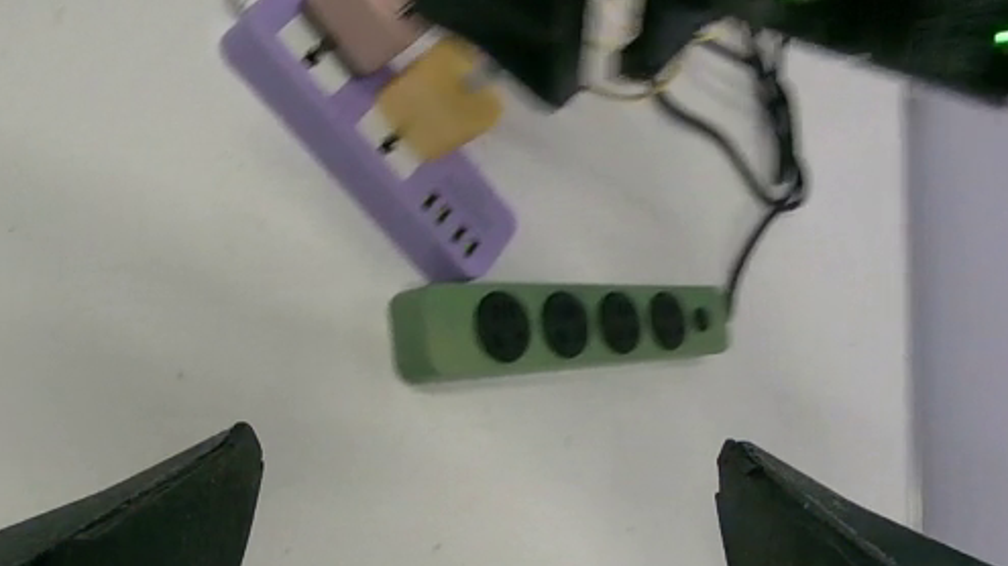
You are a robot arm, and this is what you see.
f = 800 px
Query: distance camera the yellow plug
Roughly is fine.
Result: ~35 centimetres
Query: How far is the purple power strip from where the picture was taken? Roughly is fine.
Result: ~39 centimetres
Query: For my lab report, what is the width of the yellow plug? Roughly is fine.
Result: ~5 centimetres
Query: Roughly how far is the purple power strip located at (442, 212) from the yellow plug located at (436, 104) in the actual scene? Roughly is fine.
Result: ~6 centimetres
